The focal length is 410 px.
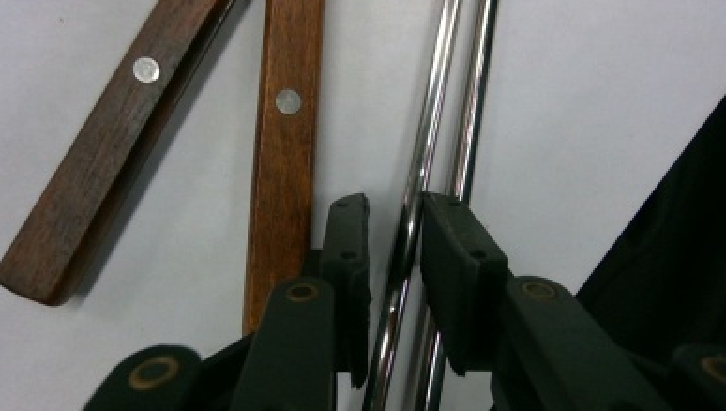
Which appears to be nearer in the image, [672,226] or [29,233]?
[29,233]

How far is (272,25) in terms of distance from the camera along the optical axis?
95 mm

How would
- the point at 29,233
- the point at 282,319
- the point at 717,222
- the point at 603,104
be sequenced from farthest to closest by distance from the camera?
the point at 717,222, the point at 603,104, the point at 29,233, the point at 282,319

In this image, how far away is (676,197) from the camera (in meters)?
0.172

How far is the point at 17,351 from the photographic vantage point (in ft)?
0.345

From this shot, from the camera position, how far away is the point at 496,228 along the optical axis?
11.6 cm

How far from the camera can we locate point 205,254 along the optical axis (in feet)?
0.354

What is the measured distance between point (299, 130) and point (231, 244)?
3.6 cm

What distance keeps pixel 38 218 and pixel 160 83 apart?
4.3cm

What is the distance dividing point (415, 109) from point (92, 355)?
0.108 metres

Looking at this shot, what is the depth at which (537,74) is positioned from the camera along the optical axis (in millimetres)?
113

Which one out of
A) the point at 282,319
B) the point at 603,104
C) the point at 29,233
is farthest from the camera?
the point at 603,104

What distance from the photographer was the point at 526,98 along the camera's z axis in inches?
4.46

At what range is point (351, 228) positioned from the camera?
0.083 metres

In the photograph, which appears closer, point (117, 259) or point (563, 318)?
point (563, 318)

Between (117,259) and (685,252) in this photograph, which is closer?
(117,259)

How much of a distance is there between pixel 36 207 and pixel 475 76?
113mm

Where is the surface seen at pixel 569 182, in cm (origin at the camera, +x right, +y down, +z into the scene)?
(6.0, -0.7, 11.7)

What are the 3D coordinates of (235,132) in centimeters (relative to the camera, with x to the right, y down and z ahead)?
(-3.3, -1.9, 10.6)

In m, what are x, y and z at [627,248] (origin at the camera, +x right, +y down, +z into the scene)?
(0.114, 0.018, 0.174)

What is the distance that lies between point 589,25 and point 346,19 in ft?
0.225

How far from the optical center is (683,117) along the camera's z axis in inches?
4.68
